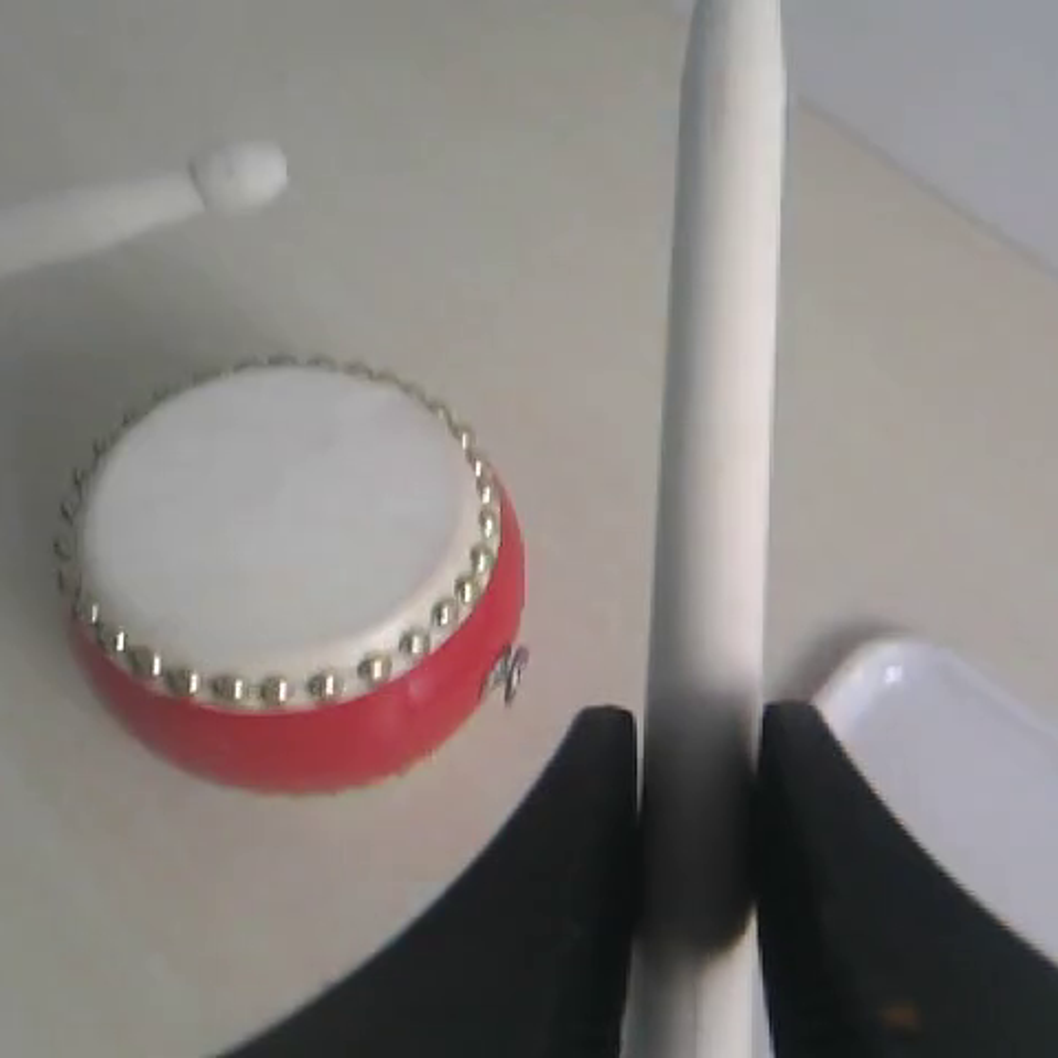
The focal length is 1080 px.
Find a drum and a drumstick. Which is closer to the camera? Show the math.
Drum: at (292, 556), depth ≈ 31.4 cm
Drumstick: at (695, 1008), depth ≈ 10.1 cm
Compare the depths: 10.1 < 31.4
Answer: drumstick
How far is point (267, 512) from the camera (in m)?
0.321
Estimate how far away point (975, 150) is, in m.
0.585
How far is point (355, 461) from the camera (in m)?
0.336
